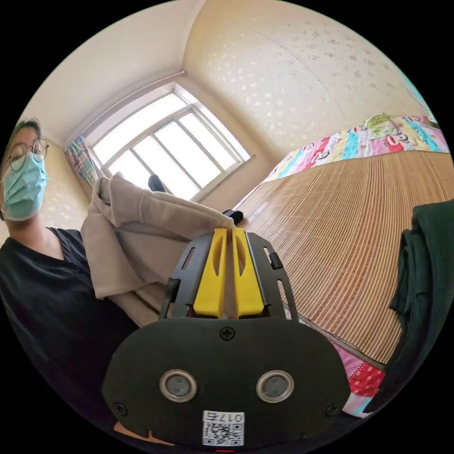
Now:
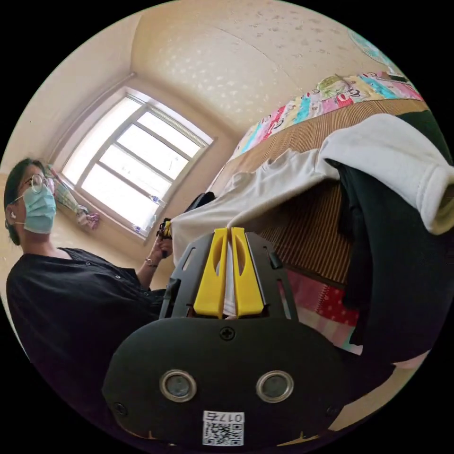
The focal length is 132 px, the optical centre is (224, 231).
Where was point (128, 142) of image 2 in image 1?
[165, 138]
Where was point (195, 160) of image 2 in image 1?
[228, 173]
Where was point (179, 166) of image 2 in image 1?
[210, 175]
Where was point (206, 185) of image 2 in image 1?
[235, 202]
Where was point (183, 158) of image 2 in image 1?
[216, 168]
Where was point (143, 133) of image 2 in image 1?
[182, 133]
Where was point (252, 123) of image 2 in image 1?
[292, 148]
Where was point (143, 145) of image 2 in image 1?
[179, 145]
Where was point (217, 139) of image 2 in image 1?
[255, 157]
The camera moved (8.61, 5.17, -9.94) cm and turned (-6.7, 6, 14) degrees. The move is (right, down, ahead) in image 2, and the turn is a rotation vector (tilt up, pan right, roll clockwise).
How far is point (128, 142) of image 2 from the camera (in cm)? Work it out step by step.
Same point in image 1: (165, 138)
Lens distortion: too large to triangulate
Estimated depth ≈ 168.6 cm
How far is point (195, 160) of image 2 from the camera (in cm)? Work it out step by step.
Same point in image 1: (228, 173)
Lens distortion: too large to triangulate
Estimated depth ≈ 204.1 cm
